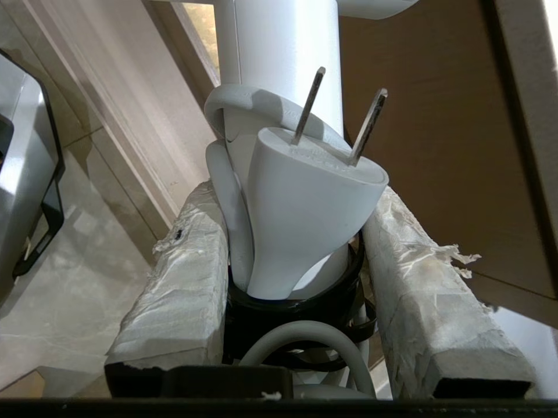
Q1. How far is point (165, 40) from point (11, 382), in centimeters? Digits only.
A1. 85.3

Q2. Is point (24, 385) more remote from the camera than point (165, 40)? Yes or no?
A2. Yes

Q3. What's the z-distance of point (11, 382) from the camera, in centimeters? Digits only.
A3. 86.4

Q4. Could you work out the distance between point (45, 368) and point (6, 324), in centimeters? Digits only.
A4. 14.5

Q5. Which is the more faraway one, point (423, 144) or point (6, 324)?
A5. point (6, 324)

